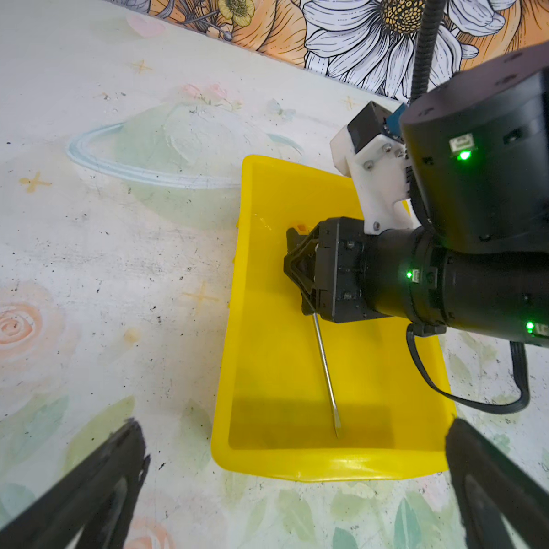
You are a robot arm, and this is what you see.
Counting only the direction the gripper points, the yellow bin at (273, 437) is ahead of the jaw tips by 4.1 inches.
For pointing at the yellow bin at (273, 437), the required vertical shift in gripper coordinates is down.
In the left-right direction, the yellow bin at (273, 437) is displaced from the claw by 0.7 inches to the left.
